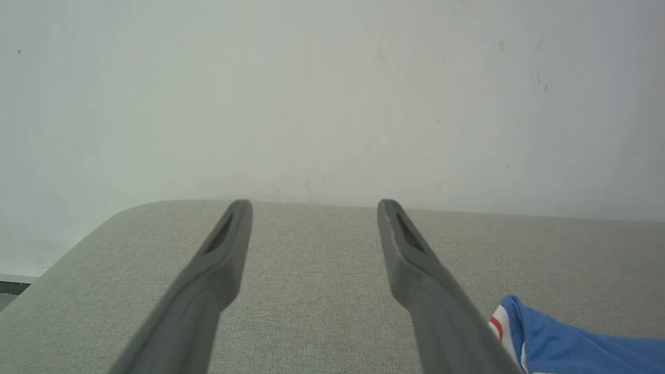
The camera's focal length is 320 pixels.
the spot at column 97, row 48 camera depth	20.5 inches.
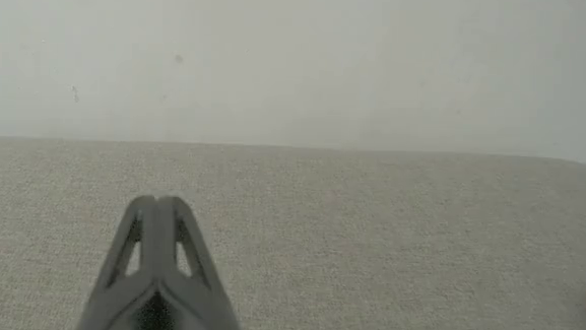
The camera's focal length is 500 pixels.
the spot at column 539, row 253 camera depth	14.9 inches.
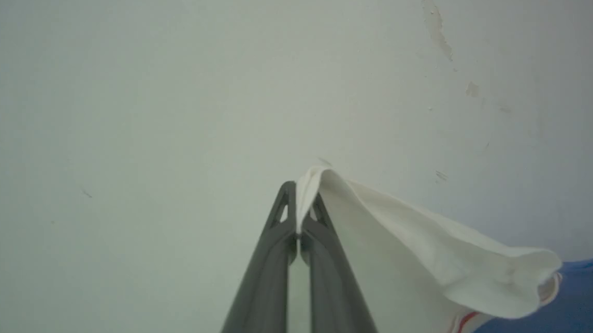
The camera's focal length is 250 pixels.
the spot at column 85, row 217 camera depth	8.3 inches.
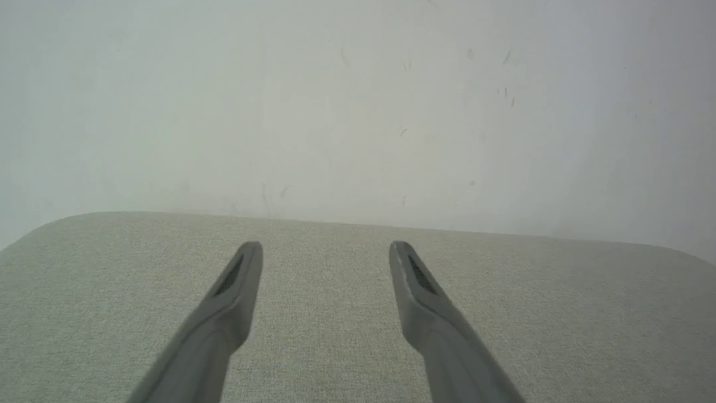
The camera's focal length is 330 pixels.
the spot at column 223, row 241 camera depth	15.4 inches.
